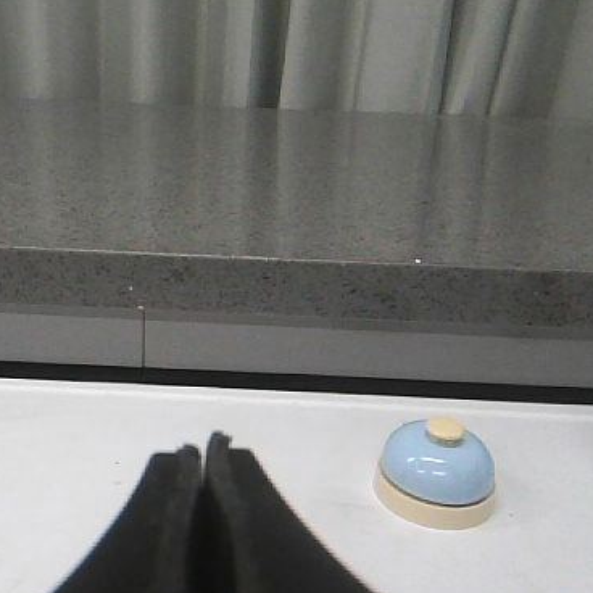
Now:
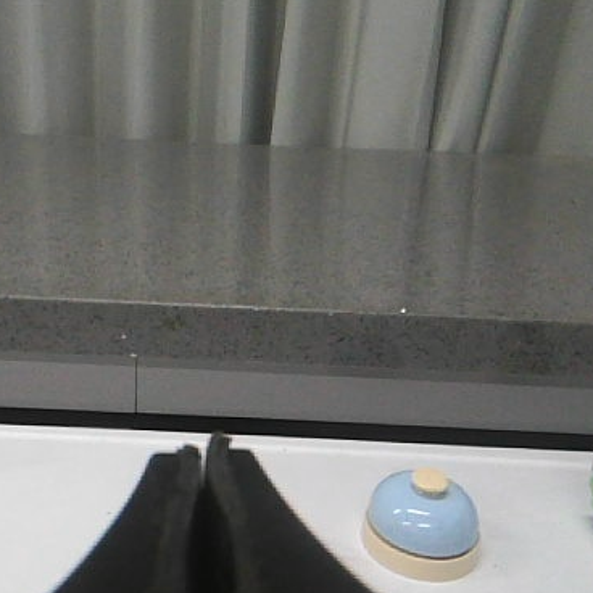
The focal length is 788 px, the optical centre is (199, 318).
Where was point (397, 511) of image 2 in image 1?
[411, 459]
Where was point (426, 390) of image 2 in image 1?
[439, 344]
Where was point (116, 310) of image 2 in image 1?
[124, 260]
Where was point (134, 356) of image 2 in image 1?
[141, 309]
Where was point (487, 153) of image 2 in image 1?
[499, 118]
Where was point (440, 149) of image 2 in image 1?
[452, 112]
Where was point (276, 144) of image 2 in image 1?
[284, 107]
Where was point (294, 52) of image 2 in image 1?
[303, 13]
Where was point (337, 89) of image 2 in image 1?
[347, 52]
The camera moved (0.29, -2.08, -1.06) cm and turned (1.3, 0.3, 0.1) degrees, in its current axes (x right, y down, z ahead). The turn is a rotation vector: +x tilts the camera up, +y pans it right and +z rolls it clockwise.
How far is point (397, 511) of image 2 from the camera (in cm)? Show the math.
Same point in image 1: (411, 459)
Lens distortion: small
With the camera's turn undone = (411, 459) rotated by (-1.3, -0.3, -0.1) degrees = (408, 477)
Parallax in y = 477 − 511 = -34 px
Pixels from centre = 477 − 318 = 159 px
Depth = (focal length × move down − pixels from centre × move ahead) ÷ parallax = (788 × (-2.08) − 159 × (-1.06)) ÷ (-34) = (-1639.04 − (-168.54)) ÷ (-34) = -1470.5 ÷ (-34) = 43.2 cm
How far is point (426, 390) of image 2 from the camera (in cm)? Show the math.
Same point in image 1: (439, 344)
Lens distortion: small
With the camera's turn undone = (439, 344) rotated by (-1.3, -0.3, -0.1) degrees = (435, 361)
Parallax in y = 361 − 390 = -29 px
Pixels from centre = 361 − 318 = 43 px
Depth = (focal length × move down − pixels from centre × move ahead) ÷ parallax = (788 × (-2.08) − 43 × (-1.06)) ÷ (-29) = (-1639.04 − (-45.58)) ÷ (-29) = -1593.46 ÷ (-29) = 54.9 cm
